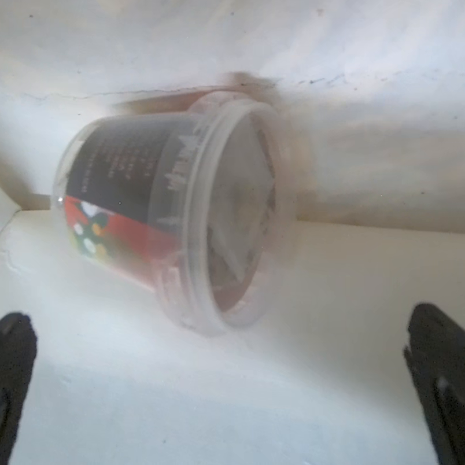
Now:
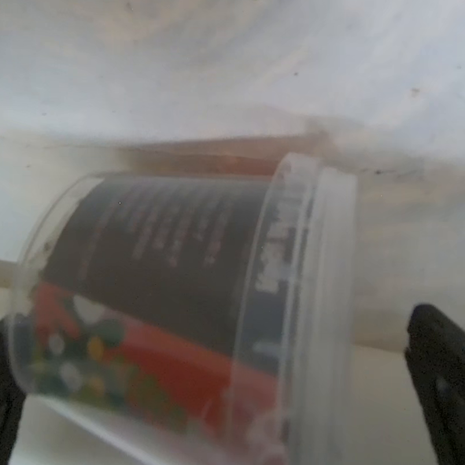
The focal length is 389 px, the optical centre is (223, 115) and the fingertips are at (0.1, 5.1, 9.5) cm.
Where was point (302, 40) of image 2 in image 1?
out of view
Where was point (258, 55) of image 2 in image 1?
[203, 4]
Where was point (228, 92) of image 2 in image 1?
[191, 36]
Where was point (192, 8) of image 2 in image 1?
out of view
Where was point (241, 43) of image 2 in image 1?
out of view
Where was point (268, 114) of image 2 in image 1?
[222, 48]
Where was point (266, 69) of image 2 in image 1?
[212, 14]
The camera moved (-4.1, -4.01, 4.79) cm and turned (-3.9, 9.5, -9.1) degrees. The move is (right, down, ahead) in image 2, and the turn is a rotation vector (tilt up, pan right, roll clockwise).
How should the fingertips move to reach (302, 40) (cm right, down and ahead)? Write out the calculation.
In image 1: out of view, so can't triangulate
Depth by eye: about 9.1 cm
Right of the camera: about 1.8 cm
Down from the camera: about -1.6 cm
Offset = (right, down, depth) - fingertips = (1.8, -1.6, 9.1) - (0.1, 5.1, 9.5) = (1.7, -6.7, -0.4) cm
Between the fingers? no
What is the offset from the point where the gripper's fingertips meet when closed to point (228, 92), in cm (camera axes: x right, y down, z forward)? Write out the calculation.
In image 1: (191, 36)
Lens distortion: small
Without the rotation = (191, 36) rotated by (3.9, -9.5, 9.1) degrees = (139, -4)
Shift in y = -4 - 92 = -96 px
Pixels from centre = -4 - 115 = -119 px
Depth = (focal length * move down - pixels from centre * move ahead) / shift = (389 * (-4.01) - (-119) * 4.79) / (-96) = (-1559.89 - (-570.01)) / (-96) = -989.88 / (-96) = 10.3 cm
Right of the camera = (x - centre x) * depth / focal length = (228 - 223) * 10.3 / 389 = 0.1 cm
Down from the camera = (y - centre y) * depth / focal length = (92 - 115) * 10.3 / 389 = -0.6 cm
Offset = (right, down, depth) - fingertips = (0.1, -0.6, 10.3) - (0.1, 5.1, 9.5) = (0.0, -5.7, 0.8) cm
Between the fingers? no
